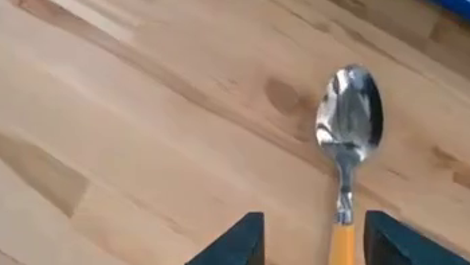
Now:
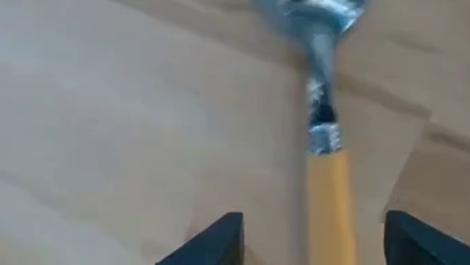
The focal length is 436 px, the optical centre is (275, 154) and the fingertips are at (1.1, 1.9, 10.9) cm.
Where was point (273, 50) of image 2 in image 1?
[322, 165]
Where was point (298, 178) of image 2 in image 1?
[327, 236]
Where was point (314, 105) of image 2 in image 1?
[341, 198]
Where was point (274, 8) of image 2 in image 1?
[327, 143]
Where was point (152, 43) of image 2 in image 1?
[256, 151]
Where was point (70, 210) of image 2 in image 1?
[187, 236]
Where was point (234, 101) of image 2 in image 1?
[296, 189]
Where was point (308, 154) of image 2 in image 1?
[334, 224]
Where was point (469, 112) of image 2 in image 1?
[421, 212]
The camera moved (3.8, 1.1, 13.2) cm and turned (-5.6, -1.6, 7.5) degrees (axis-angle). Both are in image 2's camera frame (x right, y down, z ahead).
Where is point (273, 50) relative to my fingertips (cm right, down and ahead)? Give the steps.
Match in image 1: (322, 165)
Lens distortion: small
With the camera's turn undone = (322, 165) rotated by (5.6, 1.6, -7.5) degrees = (333, 115)
Parallax in y = 115 - 50 = 65 px
Pixels from centre = 115 - 154 = -39 px
Depth = (focal length * move down - pixels from centre * move ahead) / parallax = (436 * 1.1 - (-39) * 13.2) / 65 = (479.6 - (-514.8)) / 65 = 994.4 / 65 = 15.3 cm
Right of the camera = (x - centre x) * depth / focal length = (273 - 275) * 15.3 / 436 = -0.1 cm
Down from the camera = (y - centre y) * depth / focal length = (50 - 154) * 15.3 / 436 = -3.6 cm
From the fingertips = (right, down, depth) - fingertips = (-0.1, -3.6, 15.3) - (1.1, 1.9, 10.9) = (-1.2, -5.5, 4.4) cm
Would closing now pinch that exact spot? no
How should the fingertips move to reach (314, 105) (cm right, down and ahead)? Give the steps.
Match in image 1: (341, 198)
Lens distortion: too large to triangulate
Depth: about 15.2 cm
Right of the camera = (x - centre x) * depth / focal length = (314 - 275) * 15.2 / 436 = 1.4 cm
Down from the camera = (y - centre y) * depth / focal length = (105 - 154) * 15.2 / 436 = -1.7 cm
From the fingertips = (right, down, depth) - fingertips = (1.4, -1.7, 15.2) - (1.1, 1.9, 10.9) = (0.3, -3.6, 4.3) cm
Would closing now pinch that exact spot? no
